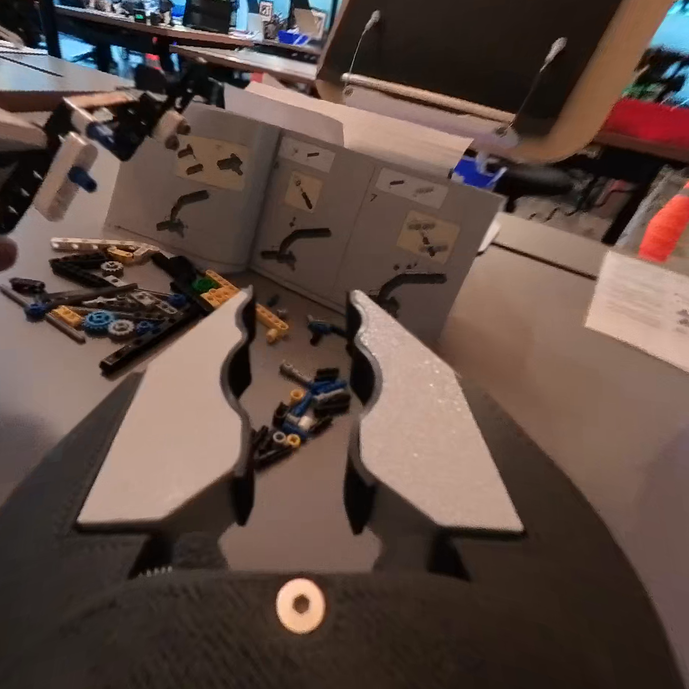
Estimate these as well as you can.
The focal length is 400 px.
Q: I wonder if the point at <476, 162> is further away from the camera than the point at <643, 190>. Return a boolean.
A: False
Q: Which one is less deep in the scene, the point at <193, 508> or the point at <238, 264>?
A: The point at <193, 508>.
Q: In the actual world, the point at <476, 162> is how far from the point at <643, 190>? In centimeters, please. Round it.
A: 160 cm.
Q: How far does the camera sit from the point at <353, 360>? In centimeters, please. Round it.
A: 11 cm.
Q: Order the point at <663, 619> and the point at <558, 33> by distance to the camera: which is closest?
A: The point at <663, 619>.
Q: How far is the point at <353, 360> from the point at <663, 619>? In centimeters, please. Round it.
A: 21 cm.
